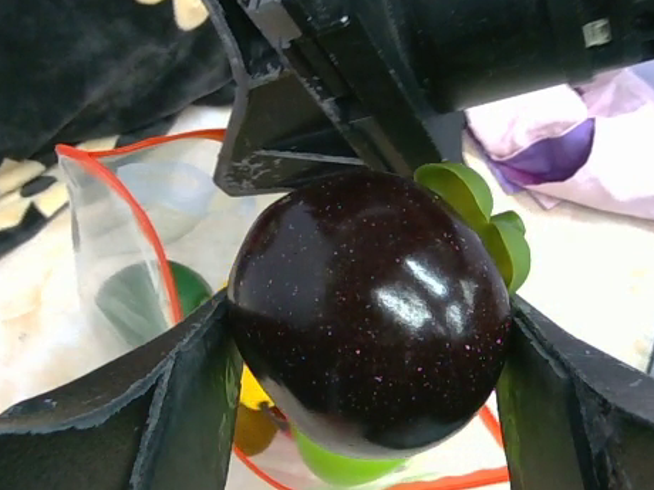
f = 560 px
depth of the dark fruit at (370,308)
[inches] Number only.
4.2
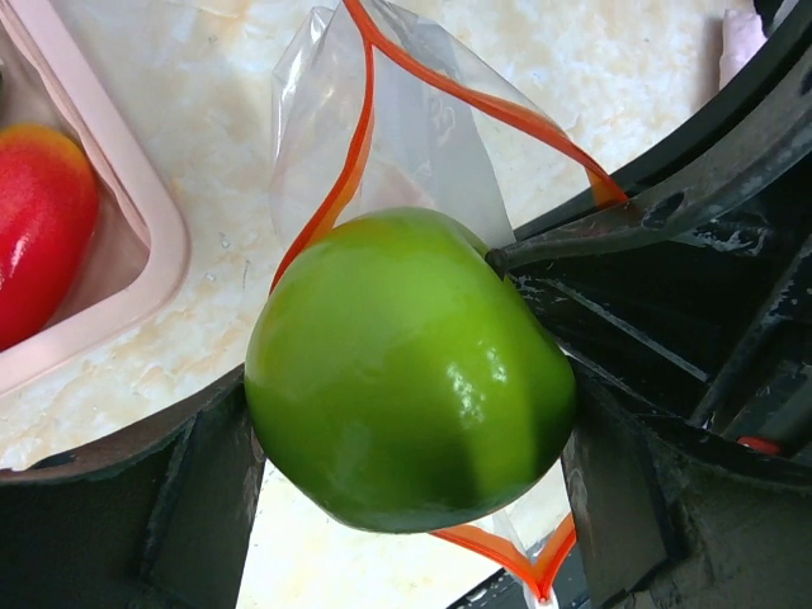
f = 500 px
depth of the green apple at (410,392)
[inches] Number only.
3.8
